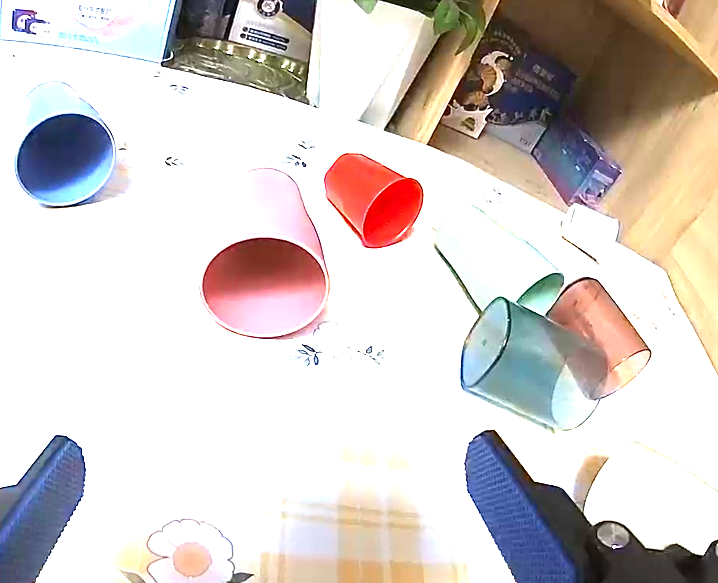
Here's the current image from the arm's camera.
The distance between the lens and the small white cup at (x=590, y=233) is 58.3 cm.
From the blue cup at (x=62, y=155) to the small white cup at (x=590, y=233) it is 60.1 cm.
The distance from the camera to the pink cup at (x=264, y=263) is 30.6 cm.
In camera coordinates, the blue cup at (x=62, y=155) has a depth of 29.1 cm.
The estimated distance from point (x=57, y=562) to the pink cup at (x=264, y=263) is 21.6 cm.
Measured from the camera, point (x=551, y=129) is 87.2 cm away.
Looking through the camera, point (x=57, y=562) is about 14.5 cm away.
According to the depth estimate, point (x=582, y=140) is 78.0 cm from the camera.
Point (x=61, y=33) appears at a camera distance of 49.7 cm.
